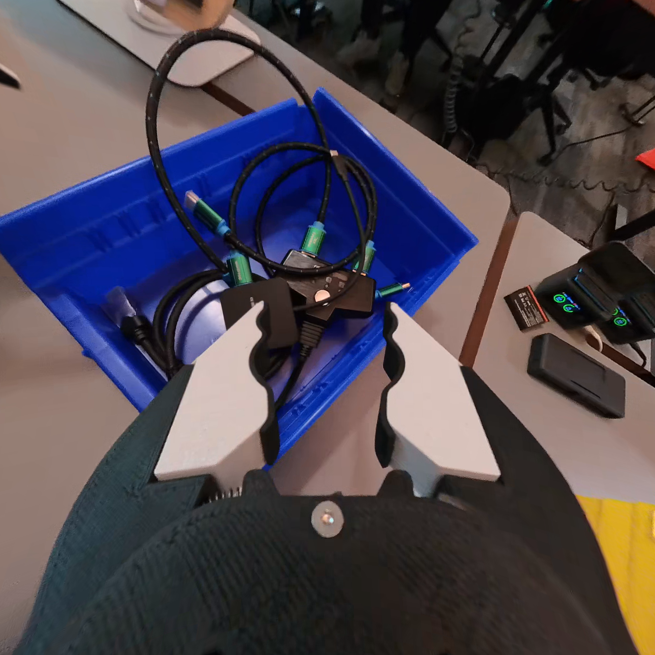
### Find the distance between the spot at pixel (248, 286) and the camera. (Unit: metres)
0.229 metres

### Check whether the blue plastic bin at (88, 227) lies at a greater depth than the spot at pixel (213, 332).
no

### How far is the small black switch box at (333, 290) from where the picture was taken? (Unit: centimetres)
25.3 centimetres

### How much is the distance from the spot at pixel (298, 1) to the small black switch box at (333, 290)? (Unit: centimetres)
221.9 centimetres

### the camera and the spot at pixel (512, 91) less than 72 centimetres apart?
no

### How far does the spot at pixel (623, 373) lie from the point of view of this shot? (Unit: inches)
15.4 inches

